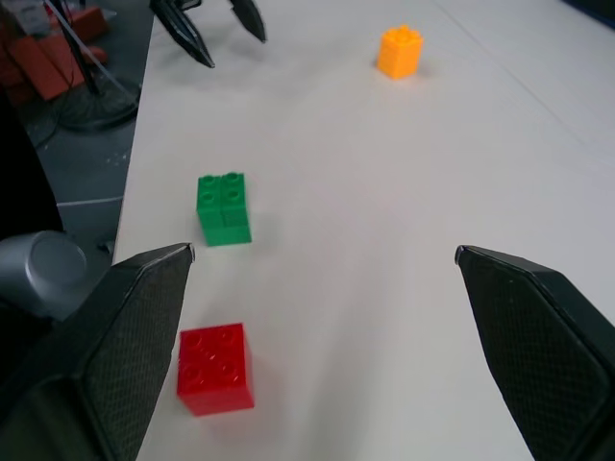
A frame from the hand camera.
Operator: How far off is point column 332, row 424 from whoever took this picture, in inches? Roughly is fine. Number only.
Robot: 7
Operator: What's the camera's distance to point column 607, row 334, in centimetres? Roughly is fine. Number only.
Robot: 6
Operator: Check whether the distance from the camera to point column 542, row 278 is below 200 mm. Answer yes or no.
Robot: Yes.
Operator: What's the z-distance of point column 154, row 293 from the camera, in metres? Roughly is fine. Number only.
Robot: 0.08
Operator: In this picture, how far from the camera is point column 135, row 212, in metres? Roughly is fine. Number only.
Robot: 0.28
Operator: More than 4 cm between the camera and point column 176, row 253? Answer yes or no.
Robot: Yes.
